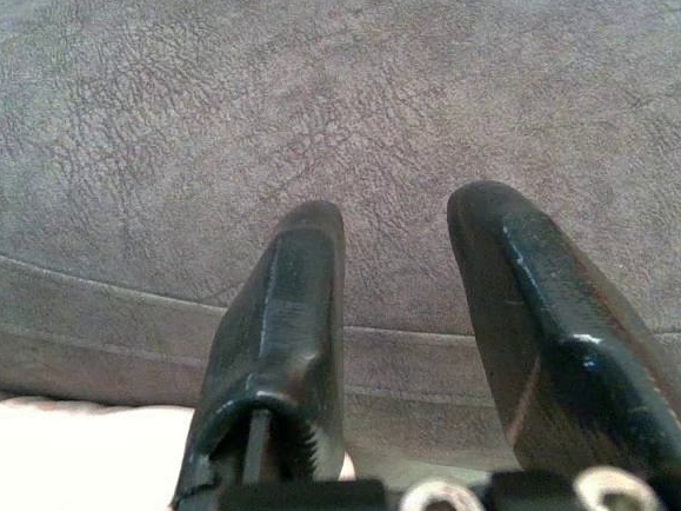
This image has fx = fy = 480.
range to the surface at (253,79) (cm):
19.3
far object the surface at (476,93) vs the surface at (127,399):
surface at (127,399)
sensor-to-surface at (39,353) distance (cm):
24.2
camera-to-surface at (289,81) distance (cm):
19.1
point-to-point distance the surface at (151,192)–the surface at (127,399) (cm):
13.4
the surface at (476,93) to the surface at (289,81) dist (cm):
7.5
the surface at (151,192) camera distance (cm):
18.9
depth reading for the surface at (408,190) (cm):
17.5
